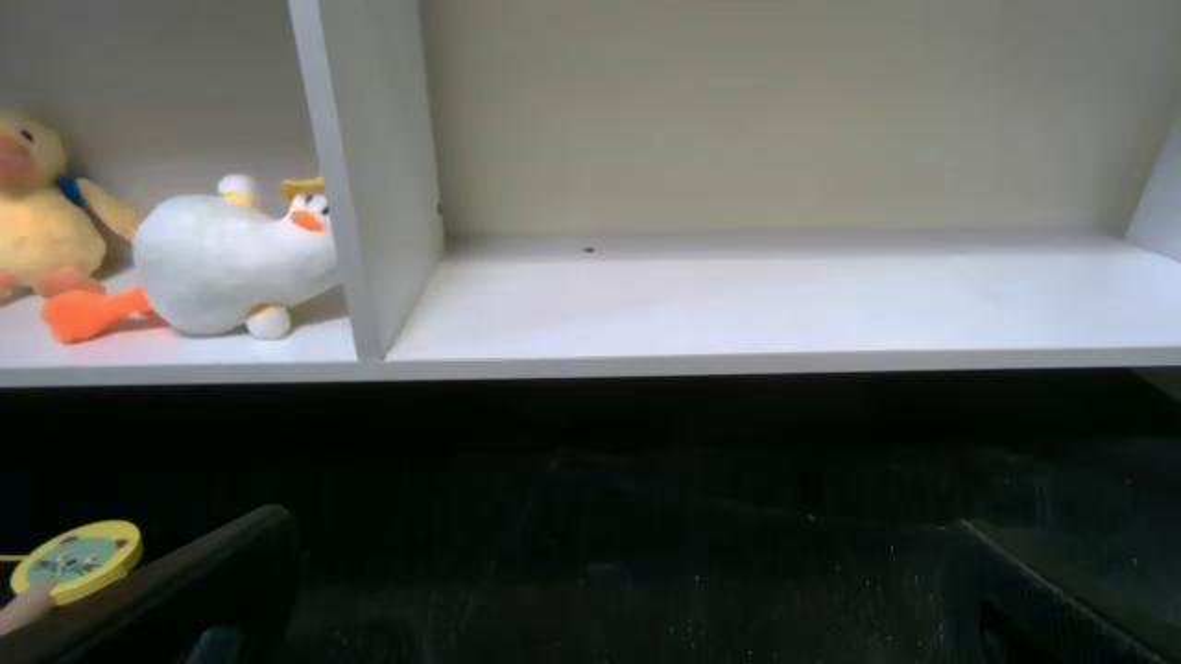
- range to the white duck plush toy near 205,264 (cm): 31.0
